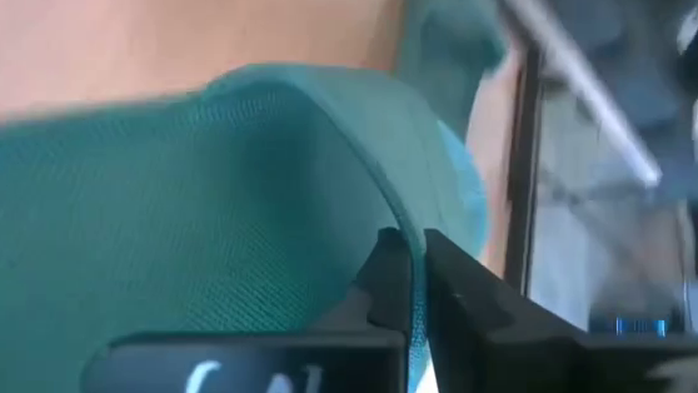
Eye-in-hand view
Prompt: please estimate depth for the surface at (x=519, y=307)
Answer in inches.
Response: About 2.5 inches.

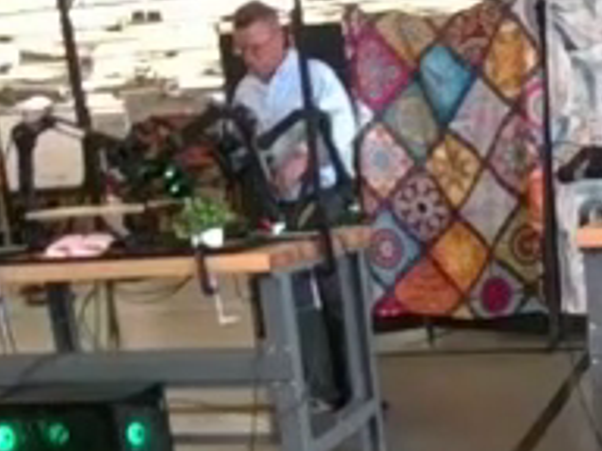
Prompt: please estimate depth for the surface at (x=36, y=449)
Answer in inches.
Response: About 116.0 inches.

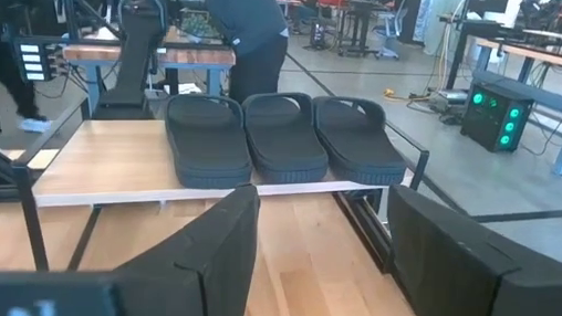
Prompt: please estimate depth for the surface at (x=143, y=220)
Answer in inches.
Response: About 21.3 inches.

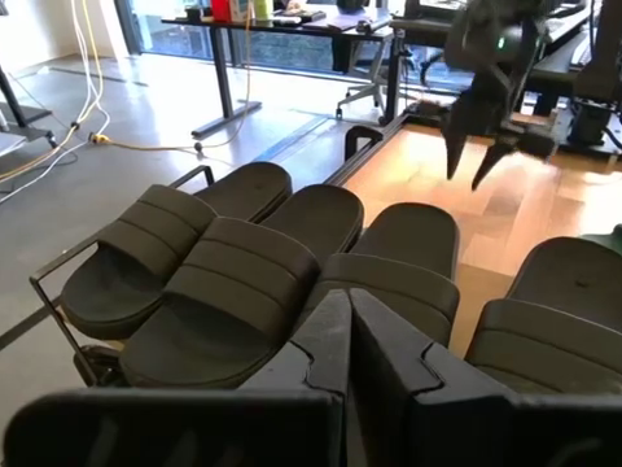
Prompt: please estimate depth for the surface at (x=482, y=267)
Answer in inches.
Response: About 21.9 inches.

